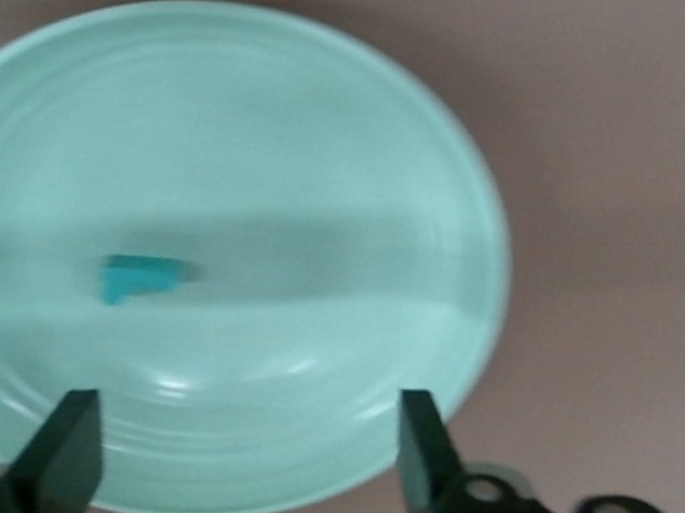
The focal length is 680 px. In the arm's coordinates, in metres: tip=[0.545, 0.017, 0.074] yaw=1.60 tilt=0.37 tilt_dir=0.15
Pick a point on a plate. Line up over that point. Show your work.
Plate: at (200, 211)
Going straight down, the gripper lands at: (250, 239)
Gap right in the picture ≈ -0.016 m
Gap up in the picture ≈ 0.012 m
Picture right, in the arm's axes = (cos(yaw), sin(yaw)) = (cos(1.60), sin(1.60)) = (-0.029, 1.000)
Picture up, in the arm's axes = (-sin(yaw), cos(yaw)) = (-1.000, -0.029)
Move = gap right * picture right + gap up * picture up = -0.016 * (-0.029, 1.000) + 0.012 * (-1.000, -0.029) = (-0.012, -0.016) m
New position = tip + move = (0.545, 0.017) + (-0.012, -0.016) = (0.533, 0.001) m
Length of the move = sqrt((-0.012)^2 + (-0.016)^2) = 0.02000 m
Lined up to begin with (within 0.02 m)? 0.02000 >= 0.02, so no
